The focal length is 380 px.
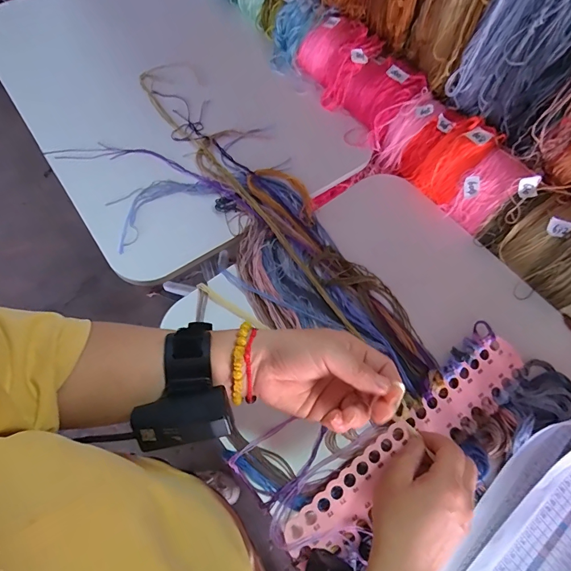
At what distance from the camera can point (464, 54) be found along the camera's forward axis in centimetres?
43.4

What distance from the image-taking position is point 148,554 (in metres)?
0.205

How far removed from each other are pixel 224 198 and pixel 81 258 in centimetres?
112.6

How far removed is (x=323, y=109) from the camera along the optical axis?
0.540 meters

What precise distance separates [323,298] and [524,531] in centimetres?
28.2

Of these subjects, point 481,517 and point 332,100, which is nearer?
point 481,517

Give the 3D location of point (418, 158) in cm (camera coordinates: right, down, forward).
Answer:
(16.4, -15.7, 48.3)

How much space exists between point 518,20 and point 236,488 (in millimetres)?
1216

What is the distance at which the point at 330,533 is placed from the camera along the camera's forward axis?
1.070 feet

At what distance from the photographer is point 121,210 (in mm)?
461

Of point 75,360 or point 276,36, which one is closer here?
point 75,360

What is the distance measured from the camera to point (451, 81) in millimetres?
461

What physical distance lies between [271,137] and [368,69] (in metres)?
0.148

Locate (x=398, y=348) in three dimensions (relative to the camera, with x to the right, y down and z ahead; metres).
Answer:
(0.119, 0.067, 0.406)

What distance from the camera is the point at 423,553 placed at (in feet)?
0.902

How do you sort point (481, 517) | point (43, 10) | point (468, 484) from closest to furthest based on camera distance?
1. point (468, 484)
2. point (481, 517)
3. point (43, 10)

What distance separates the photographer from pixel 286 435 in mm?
369

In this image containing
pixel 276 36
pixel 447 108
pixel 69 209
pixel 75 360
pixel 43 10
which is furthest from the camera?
pixel 69 209

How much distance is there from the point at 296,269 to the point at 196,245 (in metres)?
0.118

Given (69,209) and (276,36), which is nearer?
(276,36)

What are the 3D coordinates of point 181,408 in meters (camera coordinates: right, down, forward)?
(-0.075, 0.088, 0.271)

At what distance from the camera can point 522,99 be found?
417 millimetres

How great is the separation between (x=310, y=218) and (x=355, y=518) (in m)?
0.319
